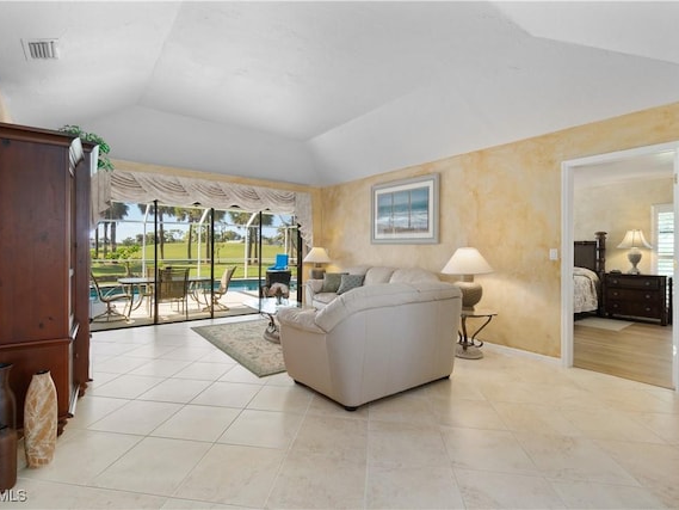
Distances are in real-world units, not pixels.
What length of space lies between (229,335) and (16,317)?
9.46 feet

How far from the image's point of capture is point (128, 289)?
5.70m

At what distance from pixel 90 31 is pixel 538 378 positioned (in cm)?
470

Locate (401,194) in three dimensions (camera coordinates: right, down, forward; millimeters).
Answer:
(977, -967, 5603)

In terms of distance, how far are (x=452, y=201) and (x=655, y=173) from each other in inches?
160

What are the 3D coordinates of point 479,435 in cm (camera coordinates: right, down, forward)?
(90, 117, 231)

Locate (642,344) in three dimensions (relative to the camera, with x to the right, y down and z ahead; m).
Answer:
(3.79, 1.12, 4.55)

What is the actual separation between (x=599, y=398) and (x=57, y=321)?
4040 millimetres

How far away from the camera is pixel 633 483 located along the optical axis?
186 centimetres

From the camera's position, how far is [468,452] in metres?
2.11

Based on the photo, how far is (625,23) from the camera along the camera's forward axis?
246cm

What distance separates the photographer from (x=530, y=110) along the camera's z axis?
12.3ft

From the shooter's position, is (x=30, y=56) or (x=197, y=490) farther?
(x=30, y=56)

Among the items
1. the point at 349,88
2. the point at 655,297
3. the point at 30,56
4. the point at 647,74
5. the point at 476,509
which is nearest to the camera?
the point at 476,509

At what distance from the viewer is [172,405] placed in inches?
104

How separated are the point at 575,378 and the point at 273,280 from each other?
16.1 feet

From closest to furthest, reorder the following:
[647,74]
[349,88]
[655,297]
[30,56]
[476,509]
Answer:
[476,509] < [30,56] < [647,74] < [349,88] < [655,297]

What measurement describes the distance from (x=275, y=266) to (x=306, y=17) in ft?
16.4

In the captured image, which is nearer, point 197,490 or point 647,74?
point 197,490

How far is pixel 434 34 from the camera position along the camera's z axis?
9.62ft

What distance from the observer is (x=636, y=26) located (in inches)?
97.2

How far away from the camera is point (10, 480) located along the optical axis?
1657 mm
